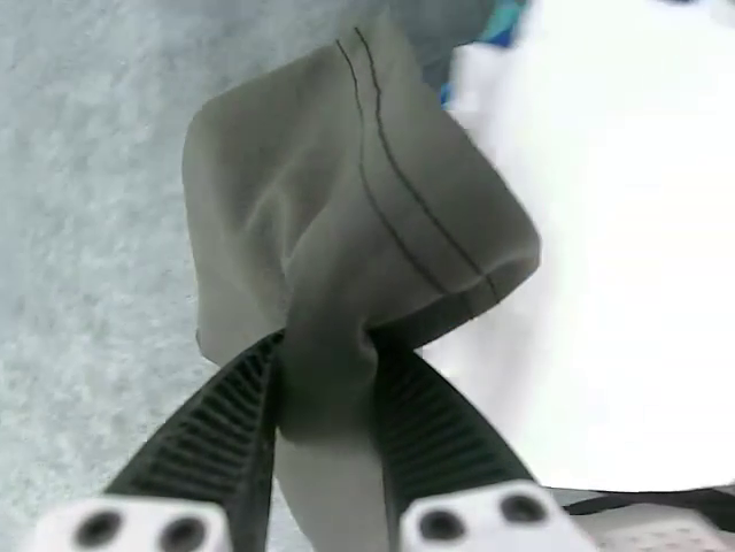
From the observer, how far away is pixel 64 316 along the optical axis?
0.30 meters

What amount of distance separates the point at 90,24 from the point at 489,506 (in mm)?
261

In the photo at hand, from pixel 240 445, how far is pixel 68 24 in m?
0.24

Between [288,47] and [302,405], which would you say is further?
[288,47]

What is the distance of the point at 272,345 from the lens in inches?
4.86

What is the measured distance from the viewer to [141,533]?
72 millimetres

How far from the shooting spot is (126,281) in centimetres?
28.4

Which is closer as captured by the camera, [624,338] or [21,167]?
[624,338]

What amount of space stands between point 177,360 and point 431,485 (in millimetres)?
240

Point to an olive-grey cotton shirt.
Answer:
(345, 197)

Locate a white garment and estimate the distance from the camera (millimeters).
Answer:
(609,229), 183 millimeters

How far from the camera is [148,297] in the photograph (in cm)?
28.5

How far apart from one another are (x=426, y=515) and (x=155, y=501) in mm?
40

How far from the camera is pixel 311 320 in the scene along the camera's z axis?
0.395 feet

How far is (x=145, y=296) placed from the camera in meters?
0.28

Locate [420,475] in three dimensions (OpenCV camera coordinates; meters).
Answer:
(0.010, 0.034, 0.087)

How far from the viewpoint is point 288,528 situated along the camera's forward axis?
314 millimetres

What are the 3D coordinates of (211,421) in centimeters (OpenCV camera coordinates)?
(-2.8, 2.8, 9.6)

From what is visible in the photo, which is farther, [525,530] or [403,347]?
[403,347]
